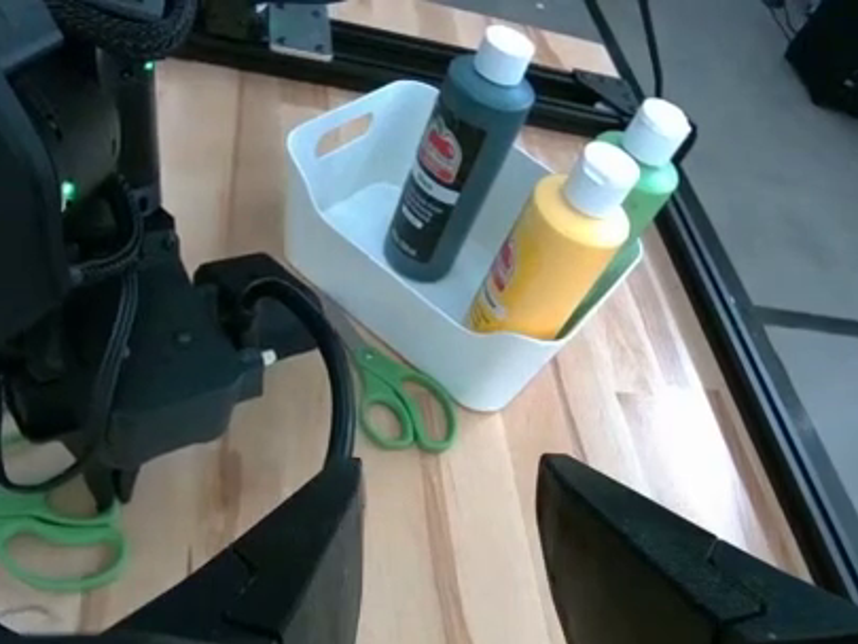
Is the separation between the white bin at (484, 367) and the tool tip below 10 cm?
no
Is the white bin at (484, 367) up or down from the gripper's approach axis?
down
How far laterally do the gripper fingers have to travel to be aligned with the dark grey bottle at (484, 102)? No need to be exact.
right 3 cm
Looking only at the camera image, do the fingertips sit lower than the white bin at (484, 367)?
yes
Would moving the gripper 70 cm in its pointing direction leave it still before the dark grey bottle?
no
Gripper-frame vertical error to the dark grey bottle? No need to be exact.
up 6 cm
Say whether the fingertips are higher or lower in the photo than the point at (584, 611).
higher
